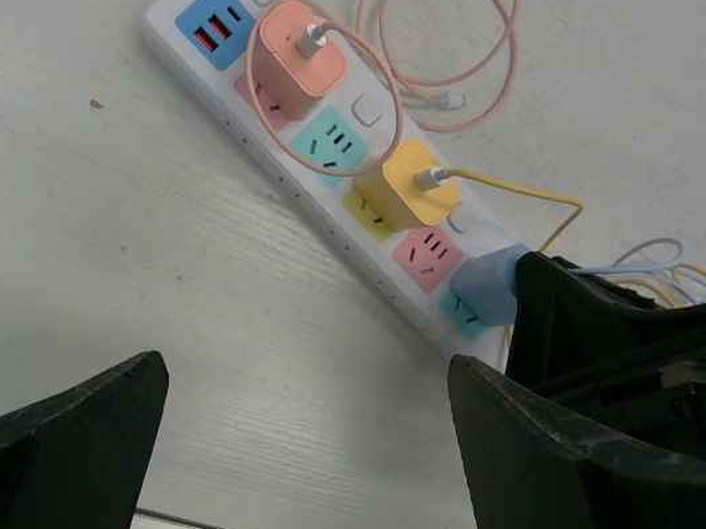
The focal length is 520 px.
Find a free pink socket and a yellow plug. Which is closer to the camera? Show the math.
Free pink socket: pixel (427, 255), depth ≈ 30.5 cm
Yellow plug: pixel (406, 206), depth ≈ 25.8 cm
Compare the depths: 25.8 < 30.5
Closer to the camera: yellow plug
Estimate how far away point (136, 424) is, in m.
0.130
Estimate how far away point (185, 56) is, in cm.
27.2
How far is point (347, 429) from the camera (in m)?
0.332
